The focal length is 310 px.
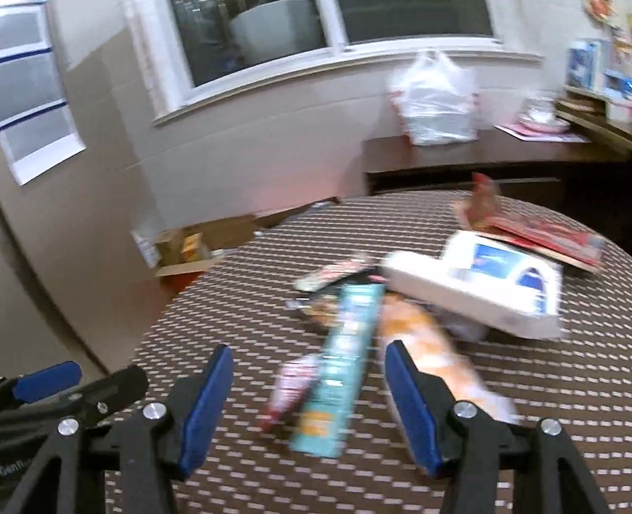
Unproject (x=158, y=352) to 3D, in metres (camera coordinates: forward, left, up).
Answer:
(0.275, 0.159, -0.096)

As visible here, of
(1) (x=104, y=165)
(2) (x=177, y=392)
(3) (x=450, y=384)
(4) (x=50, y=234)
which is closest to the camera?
(2) (x=177, y=392)

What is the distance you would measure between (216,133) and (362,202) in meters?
0.949

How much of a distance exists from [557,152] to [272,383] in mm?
970

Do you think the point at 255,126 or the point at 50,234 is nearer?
the point at 50,234

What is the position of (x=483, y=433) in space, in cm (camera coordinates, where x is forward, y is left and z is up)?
(6.0, -4.2, -4.3)

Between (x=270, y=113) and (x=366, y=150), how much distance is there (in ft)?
1.371

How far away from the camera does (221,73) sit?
1.179 m

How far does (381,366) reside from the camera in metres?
0.215

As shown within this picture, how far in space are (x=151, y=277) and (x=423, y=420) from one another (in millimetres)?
1234

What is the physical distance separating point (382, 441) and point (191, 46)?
1.543 meters

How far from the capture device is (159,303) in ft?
3.703

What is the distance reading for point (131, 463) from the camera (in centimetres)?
4.8

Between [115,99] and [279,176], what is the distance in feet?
2.924

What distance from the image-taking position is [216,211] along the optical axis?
4.499 ft

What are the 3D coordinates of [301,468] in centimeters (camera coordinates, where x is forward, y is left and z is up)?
(16.0, 0.8, -13.0)

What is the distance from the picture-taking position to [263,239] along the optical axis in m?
0.432

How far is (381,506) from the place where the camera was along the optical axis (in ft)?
0.425

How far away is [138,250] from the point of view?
1.043 metres

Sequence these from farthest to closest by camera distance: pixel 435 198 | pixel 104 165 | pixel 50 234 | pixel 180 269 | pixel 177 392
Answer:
pixel 180 269 > pixel 104 165 > pixel 50 234 > pixel 435 198 > pixel 177 392

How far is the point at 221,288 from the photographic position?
1.148 ft

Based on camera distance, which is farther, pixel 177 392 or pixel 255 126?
pixel 255 126

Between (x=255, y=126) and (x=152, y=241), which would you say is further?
(x=152, y=241)
